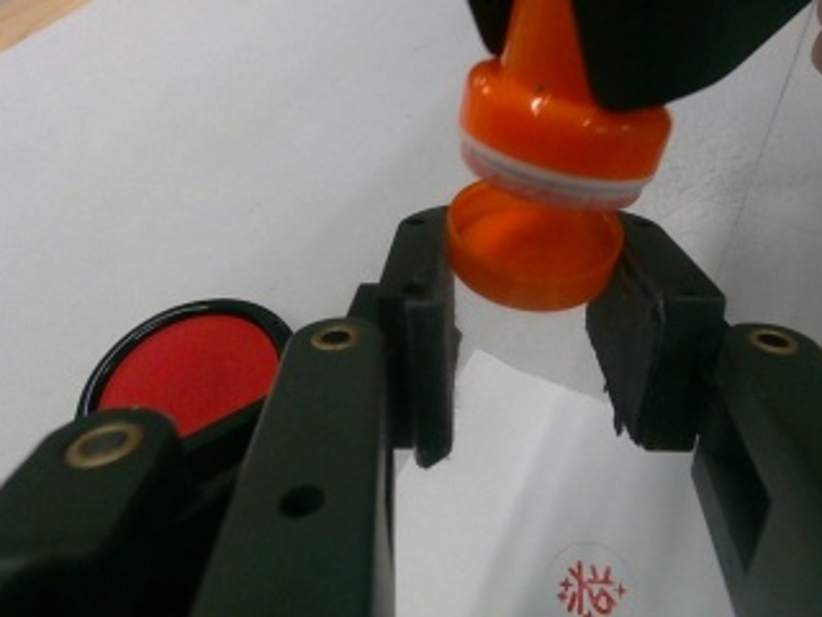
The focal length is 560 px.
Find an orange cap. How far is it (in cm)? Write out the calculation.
Location: (533, 242)
Opposite edges: (448, 233), (613, 272)
Size in the image = sqrt((613 - 448)**2 + (272 - 233)**2) = 170 px
Real size ~ 2.9 cm
Distance = focal length * real size / size in the image = 560 * 2.9 / 170 = 9.6 cm
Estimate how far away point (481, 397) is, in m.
0.178
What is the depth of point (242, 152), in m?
0.250
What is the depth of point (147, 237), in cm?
22.1
